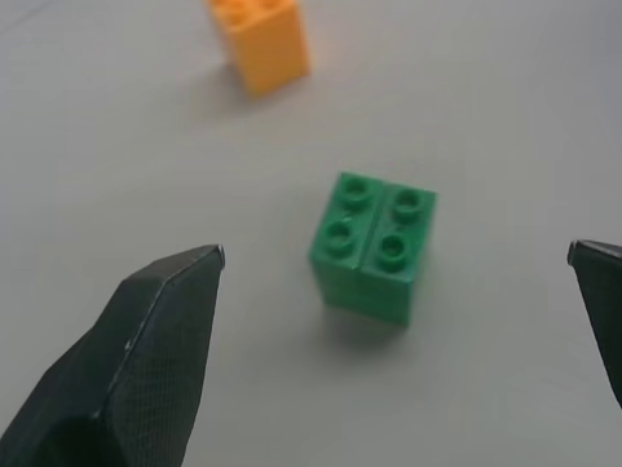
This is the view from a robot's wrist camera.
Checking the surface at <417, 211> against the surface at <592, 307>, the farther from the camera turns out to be the surface at <417, 211>.
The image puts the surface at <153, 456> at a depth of 7 cm.
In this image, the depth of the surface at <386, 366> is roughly 16 cm.
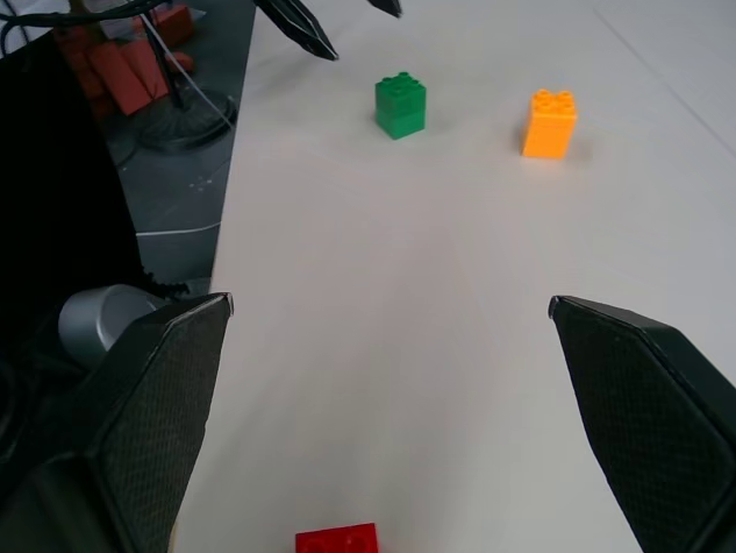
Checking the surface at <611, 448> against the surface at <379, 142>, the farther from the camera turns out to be the surface at <379, 142>.
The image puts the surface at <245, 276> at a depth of 30 cm.
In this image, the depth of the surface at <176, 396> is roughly 7 cm.
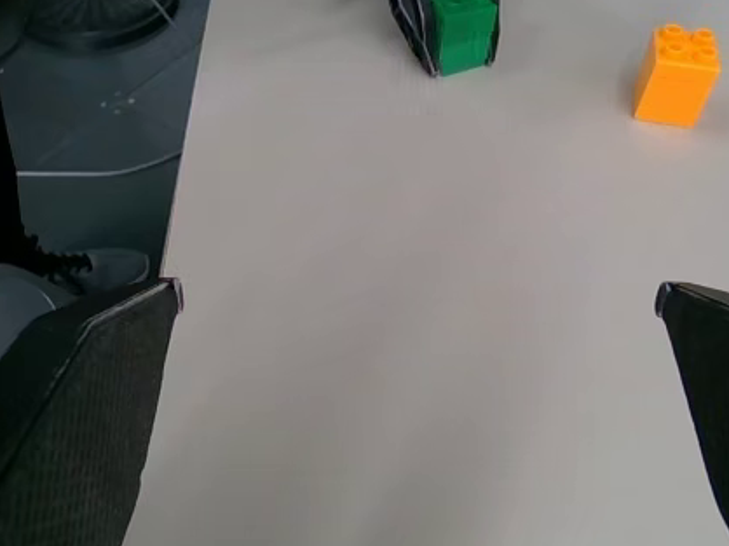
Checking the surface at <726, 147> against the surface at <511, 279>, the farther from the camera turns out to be the surface at <726, 147>.
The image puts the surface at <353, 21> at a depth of 41 cm.
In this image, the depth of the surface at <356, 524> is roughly 23 cm.
